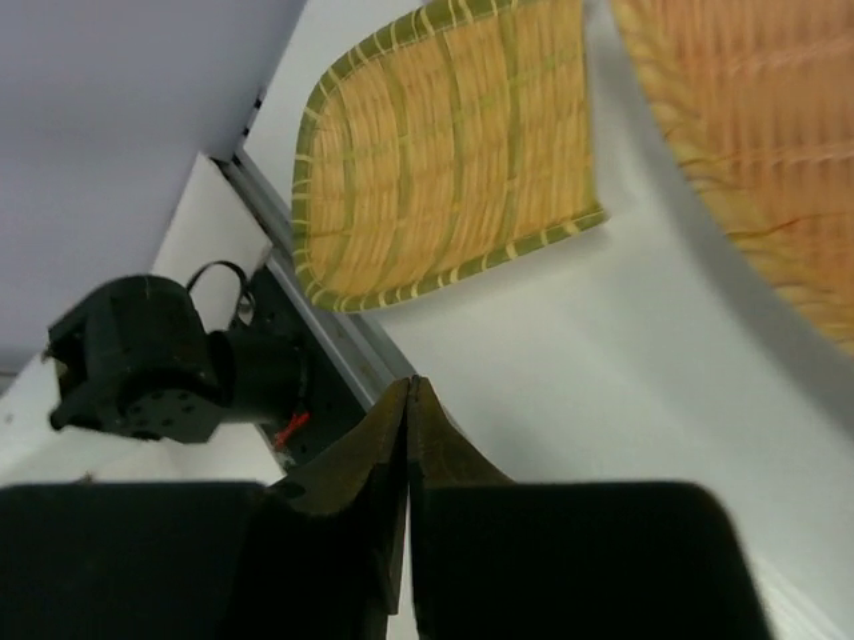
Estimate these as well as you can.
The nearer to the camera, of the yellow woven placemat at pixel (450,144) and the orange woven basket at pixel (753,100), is the orange woven basket.
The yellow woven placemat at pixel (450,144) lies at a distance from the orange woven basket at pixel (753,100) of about 0.15 m.
